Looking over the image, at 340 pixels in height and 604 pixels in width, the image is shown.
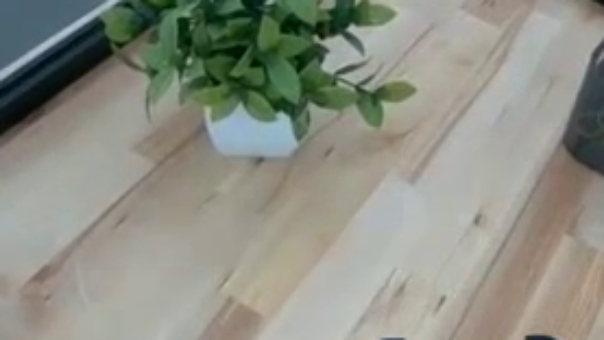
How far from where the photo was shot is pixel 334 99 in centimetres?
42.1

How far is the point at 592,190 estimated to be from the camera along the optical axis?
1.703 feet

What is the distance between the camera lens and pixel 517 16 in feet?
2.160

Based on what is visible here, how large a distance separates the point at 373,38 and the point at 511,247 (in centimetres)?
23.1

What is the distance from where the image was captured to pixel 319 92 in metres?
0.418

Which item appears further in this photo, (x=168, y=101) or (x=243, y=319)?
(x=168, y=101)

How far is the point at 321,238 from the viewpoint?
0.472m

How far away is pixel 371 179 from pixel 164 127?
15.1 centimetres

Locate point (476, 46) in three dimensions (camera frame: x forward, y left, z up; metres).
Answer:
(0.623, -0.155, 0.108)

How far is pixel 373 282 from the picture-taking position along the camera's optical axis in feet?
1.482

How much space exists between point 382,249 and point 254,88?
138 millimetres

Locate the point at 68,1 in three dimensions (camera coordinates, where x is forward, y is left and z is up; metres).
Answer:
(1.972, 0.586, 0.426)

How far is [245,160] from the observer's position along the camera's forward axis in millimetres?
513

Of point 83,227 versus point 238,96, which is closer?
point 238,96

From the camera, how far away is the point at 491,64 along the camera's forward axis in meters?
0.609

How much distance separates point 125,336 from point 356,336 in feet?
0.439

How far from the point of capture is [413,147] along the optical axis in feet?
1.754

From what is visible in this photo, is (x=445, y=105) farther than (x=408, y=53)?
No

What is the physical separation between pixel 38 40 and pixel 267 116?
160.5 cm

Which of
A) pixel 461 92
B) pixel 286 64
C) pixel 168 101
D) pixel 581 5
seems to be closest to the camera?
pixel 286 64

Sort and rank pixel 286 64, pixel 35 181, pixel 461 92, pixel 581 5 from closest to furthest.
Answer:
1. pixel 286 64
2. pixel 35 181
3. pixel 461 92
4. pixel 581 5

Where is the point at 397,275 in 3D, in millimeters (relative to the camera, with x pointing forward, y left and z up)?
(456, -63, -69)

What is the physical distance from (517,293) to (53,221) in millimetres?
301
